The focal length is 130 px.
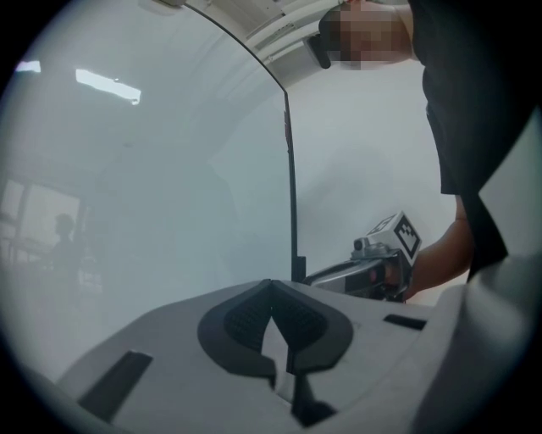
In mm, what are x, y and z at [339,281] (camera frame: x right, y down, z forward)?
(86, 82, 140)

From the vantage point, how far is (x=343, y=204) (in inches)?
20.86

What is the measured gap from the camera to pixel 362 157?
0.509 metres

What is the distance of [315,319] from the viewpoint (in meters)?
0.055

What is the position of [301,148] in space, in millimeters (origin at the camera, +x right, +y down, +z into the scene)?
(185, -423, 725)

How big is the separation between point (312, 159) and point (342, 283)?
2.229 ft

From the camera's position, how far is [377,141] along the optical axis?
46.9 centimetres

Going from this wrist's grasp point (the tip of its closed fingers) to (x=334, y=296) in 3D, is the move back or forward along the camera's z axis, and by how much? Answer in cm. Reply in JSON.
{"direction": "back", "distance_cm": 3.9}

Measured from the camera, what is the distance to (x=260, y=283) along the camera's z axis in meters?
0.103

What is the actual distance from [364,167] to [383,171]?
0.088 meters

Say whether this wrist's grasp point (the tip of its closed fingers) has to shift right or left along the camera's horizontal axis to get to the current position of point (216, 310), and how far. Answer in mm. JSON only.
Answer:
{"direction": "left", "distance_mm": 36}

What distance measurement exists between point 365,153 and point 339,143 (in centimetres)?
15.4

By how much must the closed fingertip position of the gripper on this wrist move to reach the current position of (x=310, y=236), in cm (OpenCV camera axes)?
(17.9, 4.2, 48.1)

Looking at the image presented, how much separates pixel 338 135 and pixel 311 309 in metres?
0.820

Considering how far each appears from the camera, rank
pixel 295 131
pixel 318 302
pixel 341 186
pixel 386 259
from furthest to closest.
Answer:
1. pixel 295 131
2. pixel 341 186
3. pixel 386 259
4. pixel 318 302

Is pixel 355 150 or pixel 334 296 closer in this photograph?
pixel 334 296

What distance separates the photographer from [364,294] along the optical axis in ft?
0.452

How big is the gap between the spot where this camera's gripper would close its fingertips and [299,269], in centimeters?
15.5

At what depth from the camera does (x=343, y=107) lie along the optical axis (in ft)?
1.965

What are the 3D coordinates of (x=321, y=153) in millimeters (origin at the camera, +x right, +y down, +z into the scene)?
(278, -356, 639)

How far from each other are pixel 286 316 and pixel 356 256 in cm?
19.0

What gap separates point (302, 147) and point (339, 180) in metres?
0.329

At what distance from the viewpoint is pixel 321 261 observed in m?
0.538

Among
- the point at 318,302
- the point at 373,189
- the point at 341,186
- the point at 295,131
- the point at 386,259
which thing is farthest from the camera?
the point at 295,131

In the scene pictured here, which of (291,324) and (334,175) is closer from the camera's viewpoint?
(291,324)

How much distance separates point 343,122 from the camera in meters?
0.588
